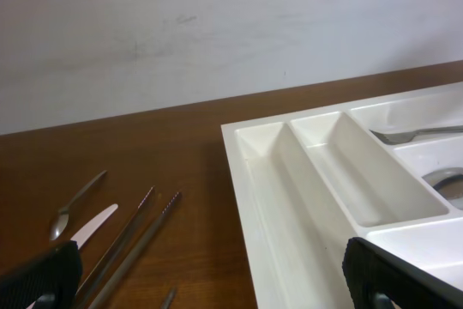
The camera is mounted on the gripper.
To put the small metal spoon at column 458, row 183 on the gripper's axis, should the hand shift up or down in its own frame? Shift down.
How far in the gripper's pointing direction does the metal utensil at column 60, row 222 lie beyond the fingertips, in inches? Still 8.3 inches.
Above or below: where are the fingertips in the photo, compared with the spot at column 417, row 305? The fingertips appear above the spot at column 417, row 305 in the photo.
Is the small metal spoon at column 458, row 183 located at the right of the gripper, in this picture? Yes.
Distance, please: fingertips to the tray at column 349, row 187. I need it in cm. I'd put it at 29.5 centimeters.
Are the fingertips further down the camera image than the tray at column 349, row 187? Yes.
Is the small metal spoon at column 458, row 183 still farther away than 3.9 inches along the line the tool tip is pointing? Yes.
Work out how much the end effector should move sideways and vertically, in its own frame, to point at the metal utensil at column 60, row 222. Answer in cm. The gripper should go 19.9 centimeters to the left and 16.2 centimeters down.
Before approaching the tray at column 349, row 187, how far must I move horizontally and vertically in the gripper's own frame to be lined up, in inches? In the gripper's frame, pointing the fingers straight at the tray at column 349, row 187 calls for a shift of 6.5 inches to the right and 4.4 inches down.
